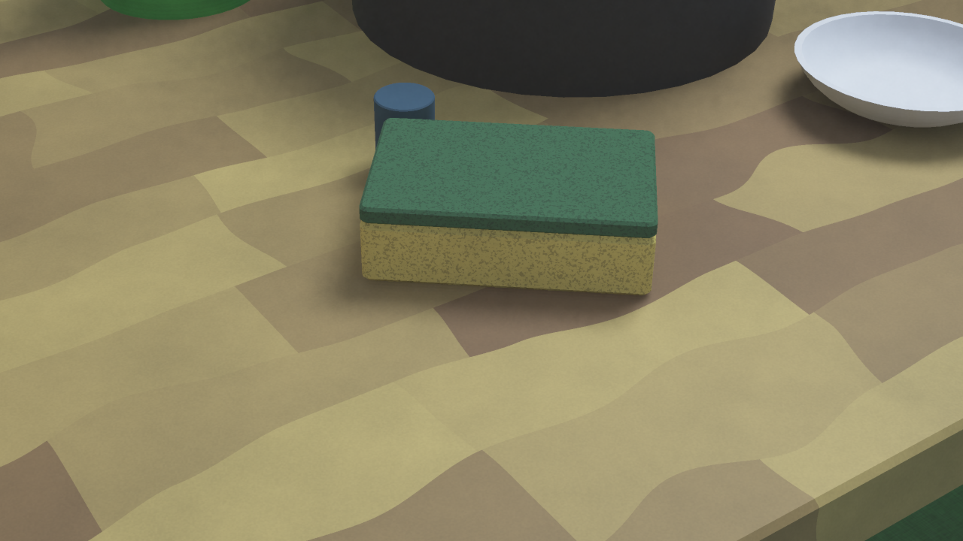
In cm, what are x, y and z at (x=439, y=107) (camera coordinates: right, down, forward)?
(-1.7, -6.6, 56.4)

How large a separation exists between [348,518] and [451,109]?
232 mm

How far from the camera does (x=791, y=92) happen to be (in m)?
0.578

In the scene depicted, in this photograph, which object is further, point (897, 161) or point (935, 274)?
point (897, 161)

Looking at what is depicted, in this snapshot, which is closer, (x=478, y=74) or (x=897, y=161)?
(x=897, y=161)

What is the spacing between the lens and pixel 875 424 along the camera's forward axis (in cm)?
40.6

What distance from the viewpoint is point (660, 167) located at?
0.527 metres

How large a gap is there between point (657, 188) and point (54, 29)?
0.286 meters

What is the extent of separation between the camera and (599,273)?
452 mm

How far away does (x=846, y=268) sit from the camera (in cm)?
47.2

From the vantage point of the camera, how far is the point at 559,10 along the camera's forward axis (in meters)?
0.550

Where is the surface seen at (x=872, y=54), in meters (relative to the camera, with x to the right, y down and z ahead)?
(0.166, -0.092, 0.594)

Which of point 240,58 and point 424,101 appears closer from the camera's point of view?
point 424,101

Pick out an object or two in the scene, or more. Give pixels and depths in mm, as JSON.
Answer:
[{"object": "bowl", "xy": [888, 66], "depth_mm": 590}]

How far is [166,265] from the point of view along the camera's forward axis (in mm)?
470

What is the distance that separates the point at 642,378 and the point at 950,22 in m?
0.263

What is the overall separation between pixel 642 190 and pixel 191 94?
211 millimetres

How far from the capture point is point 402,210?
1.462ft
